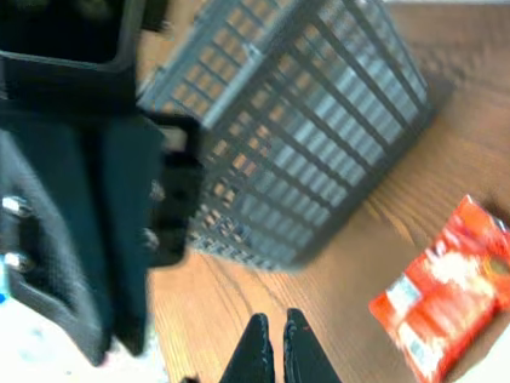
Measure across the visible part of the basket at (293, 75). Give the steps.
Physical size ~ 35.2 cm
Edges: (189, 37), (369, 190)
Size in pixels = sqrt((369 - 189)**2 + (190 - 37)**2) = 236 px
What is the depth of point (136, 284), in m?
0.100
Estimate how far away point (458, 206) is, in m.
0.448
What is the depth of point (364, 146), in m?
0.494
